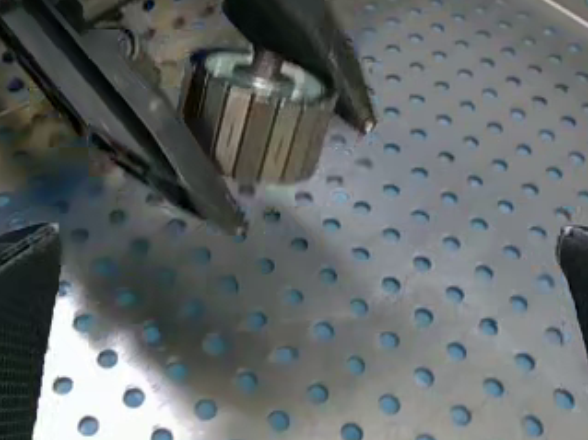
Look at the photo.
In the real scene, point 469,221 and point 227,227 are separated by 0.124 m, point to point.
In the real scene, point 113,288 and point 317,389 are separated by 0.069 m, point to point.
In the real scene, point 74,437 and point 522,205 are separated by 0.169 m, point to point.
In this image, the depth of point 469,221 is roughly 0.257 m.
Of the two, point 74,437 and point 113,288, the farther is point 113,288.
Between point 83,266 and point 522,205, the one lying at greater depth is point 522,205.
